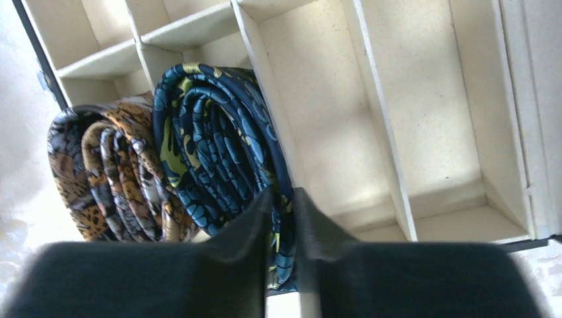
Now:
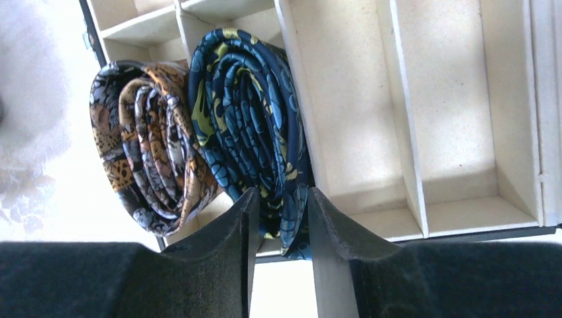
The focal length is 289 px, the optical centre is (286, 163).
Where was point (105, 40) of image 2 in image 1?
[63, 79]
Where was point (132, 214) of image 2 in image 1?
hidden
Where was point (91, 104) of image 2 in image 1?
[50, 153]
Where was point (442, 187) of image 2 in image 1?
[430, 200]
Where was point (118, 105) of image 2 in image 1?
[81, 149]
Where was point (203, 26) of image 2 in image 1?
[169, 55]
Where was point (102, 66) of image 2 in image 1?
[61, 108]
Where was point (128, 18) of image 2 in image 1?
[87, 54]
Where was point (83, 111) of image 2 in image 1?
hidden
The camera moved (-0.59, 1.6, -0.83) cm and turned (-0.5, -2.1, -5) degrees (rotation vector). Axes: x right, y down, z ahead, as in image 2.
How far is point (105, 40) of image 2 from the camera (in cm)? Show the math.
In image 1: (63, 79)
Lens distortion: small
With the camera's turn undone = (63, 79) rotated by (0.5, 2.1, 5) degrees = (87, 60)
Disparity in y = 60 - 40 = 20 px
Pixels from centre = 60 - 163 = -103 px
Depth = (focal length * move down - pixels from centre * move ahead) / disparity = (289 * 1.6 - (-103) * (-0.83)) / 20 = (462.4 - 85.49) / 20 = 376.91 / 20 = 18.8 cm
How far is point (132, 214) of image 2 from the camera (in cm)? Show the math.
In image 1: hidden, so can't triangulate
Estimated depth: about 17.8 cm
